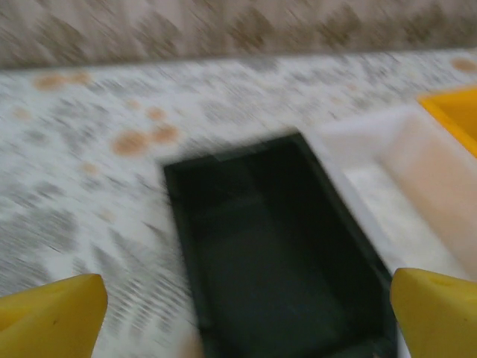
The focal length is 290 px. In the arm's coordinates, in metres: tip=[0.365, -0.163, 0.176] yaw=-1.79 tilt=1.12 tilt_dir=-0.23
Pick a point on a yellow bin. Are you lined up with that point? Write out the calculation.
Yellow bin: pixel (455, 107)
Where the gripper would land if it went straight down: (239, 353)
Gap right in the picture ≈ 0.212 m
Gap up in the picture ≈ 0.201 m
Picture right, in the arm's axes = (cos(yaw), sin(yaw)) = (cos(-1.79), sin(-1.79)) = (-0.217, -0.976)
Picture up, in the arm's axes = (-sin(yaw), cos(yaw)) = (0.976, -0.217)
Move = gap right × picture right + gap up × picture up = 0.212 × (-0.217, -0.976) + 0.201 × (0.976, -0.217) = (0.150, -0.251) m
New position = tip + move = (0.365, -0.163) + (0.150, -0.251) = (0.515, -0.414) m
Length of the move = √(0.150² + (-0.251)²) = 0.292 m
Lined up (within 0.02 m)? 0.292 ≥ 0.02, so no
